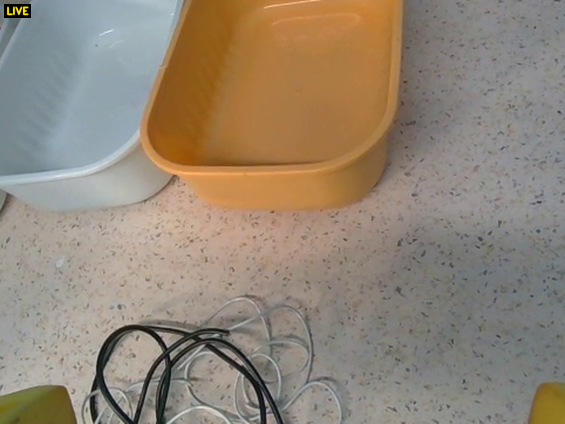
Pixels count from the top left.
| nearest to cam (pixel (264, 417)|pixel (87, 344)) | pixel (264, 417) |
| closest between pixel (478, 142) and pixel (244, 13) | pixel (478, 142) |
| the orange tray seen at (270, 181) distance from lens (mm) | 268 |
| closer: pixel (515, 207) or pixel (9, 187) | pixel (515, 207) |
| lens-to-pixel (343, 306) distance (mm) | 275 |
